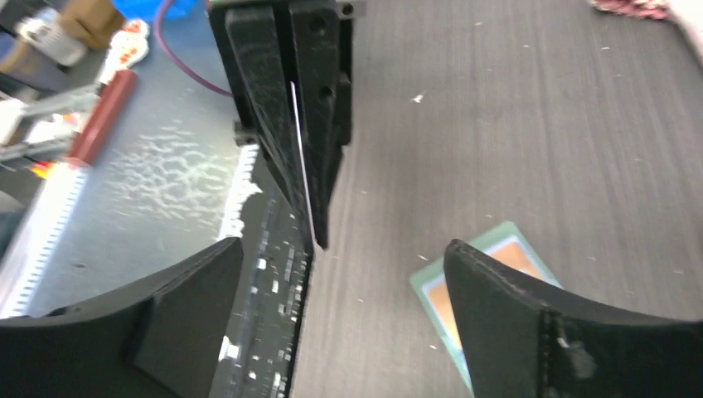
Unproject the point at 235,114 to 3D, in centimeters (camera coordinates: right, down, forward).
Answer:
(-16.6, -13.3, 53.1)

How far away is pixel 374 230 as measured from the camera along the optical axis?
368mm

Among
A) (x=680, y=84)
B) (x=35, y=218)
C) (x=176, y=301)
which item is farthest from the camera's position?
(x=35, y=218)

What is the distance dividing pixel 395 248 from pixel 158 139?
447 millimetres

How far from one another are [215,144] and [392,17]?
0.308 meters

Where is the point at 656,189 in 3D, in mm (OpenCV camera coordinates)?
(250, -11, 287)

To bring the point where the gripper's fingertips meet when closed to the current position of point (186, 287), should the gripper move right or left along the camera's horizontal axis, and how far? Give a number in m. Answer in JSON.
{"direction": "left", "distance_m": 0.042}

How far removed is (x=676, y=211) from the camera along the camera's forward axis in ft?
0.903

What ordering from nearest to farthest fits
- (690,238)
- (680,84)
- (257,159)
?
1. (690,238)
2. (680,84)
3. (257,159)

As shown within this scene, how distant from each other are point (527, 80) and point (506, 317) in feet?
1.160

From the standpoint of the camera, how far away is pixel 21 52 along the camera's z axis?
2.726 meters

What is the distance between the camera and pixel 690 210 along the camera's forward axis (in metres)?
0.272

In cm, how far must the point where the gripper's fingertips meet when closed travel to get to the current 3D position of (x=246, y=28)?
10.7

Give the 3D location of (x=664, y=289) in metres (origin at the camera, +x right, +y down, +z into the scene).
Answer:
(0.231, 0.063, 0.258)

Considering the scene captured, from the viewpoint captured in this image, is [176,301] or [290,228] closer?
[176,301]

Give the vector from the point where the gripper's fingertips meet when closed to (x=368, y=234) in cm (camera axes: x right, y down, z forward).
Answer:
(2.5, 1.4, 22.1)

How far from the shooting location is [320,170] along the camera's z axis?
7.49 inches

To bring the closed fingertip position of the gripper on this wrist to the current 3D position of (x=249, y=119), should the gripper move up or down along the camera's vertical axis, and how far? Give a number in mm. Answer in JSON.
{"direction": "up", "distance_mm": 71}

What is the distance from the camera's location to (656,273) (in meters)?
0.264

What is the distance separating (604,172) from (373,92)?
0.262 m

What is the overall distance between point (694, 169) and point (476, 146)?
0.169 meters

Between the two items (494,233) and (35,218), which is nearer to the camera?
(494,233)

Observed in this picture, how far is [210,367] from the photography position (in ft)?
0.384

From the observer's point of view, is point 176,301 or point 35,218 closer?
point 176,301

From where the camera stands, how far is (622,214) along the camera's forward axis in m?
0.288

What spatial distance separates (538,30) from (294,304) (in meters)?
0.399

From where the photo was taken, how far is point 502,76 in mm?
386
